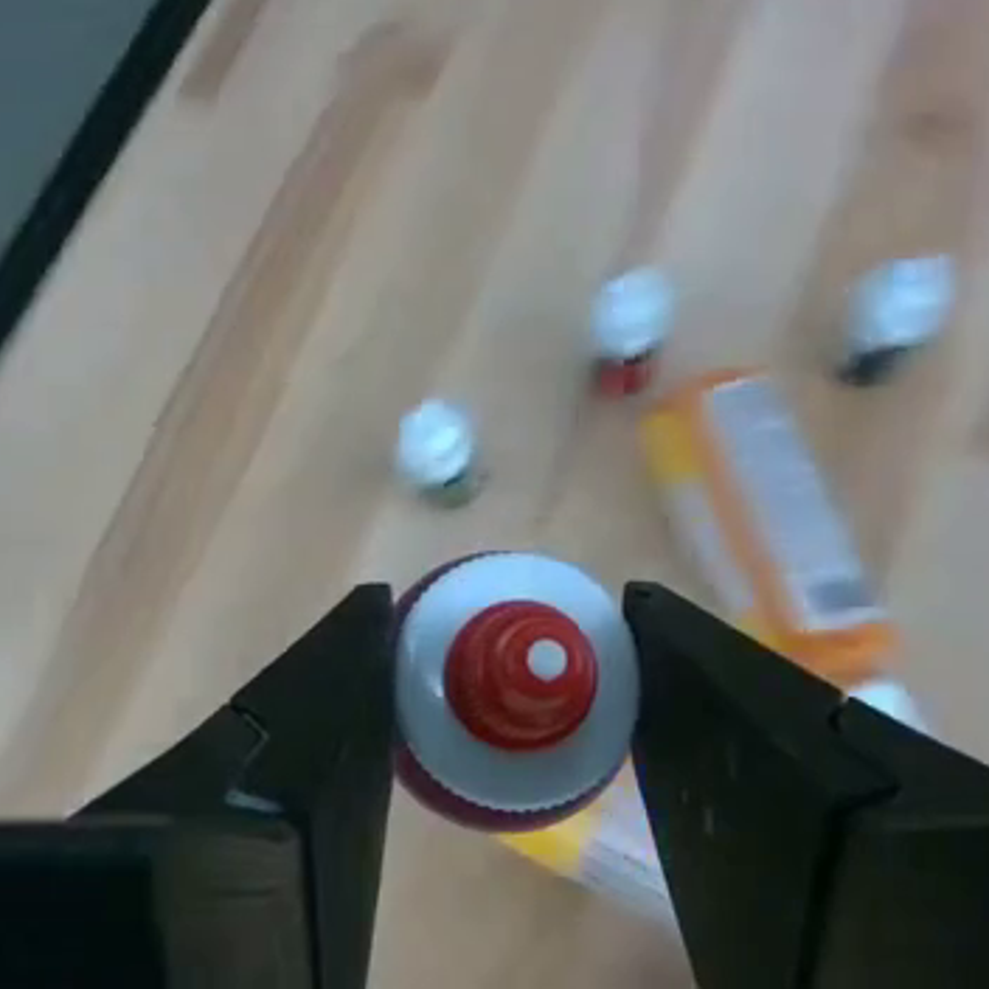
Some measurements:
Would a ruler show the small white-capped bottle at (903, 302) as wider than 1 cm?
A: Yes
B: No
A
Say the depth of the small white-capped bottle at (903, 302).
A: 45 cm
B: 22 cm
B
